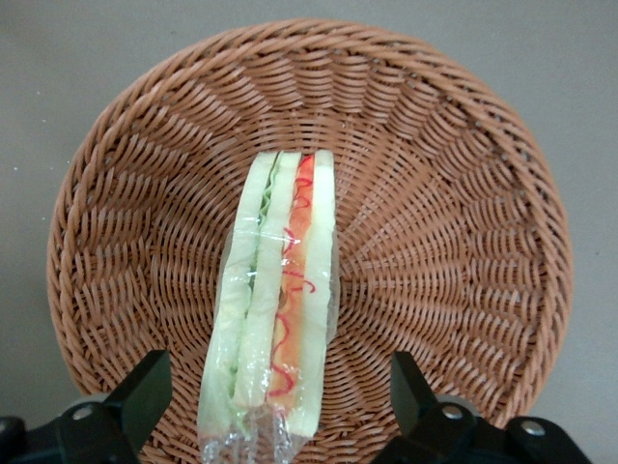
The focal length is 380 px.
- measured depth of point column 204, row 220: 24.4 centimetres
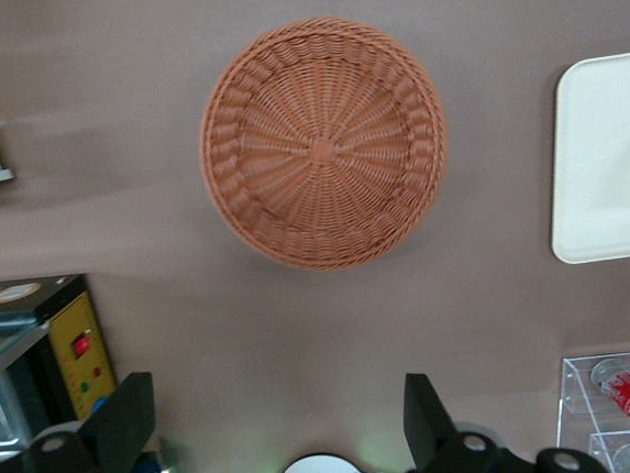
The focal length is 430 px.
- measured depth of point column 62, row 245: 60.4 centimetres
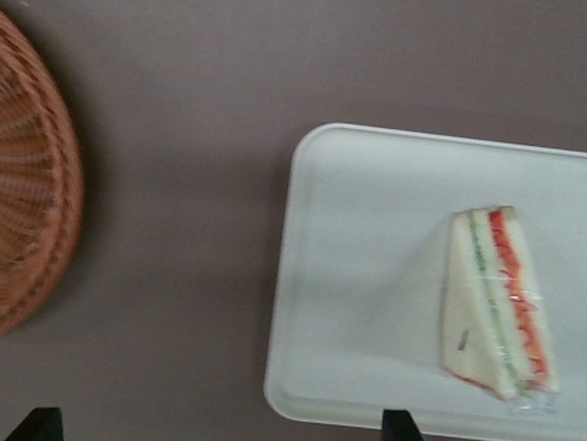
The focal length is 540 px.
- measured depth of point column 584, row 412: 49.3 centimetres
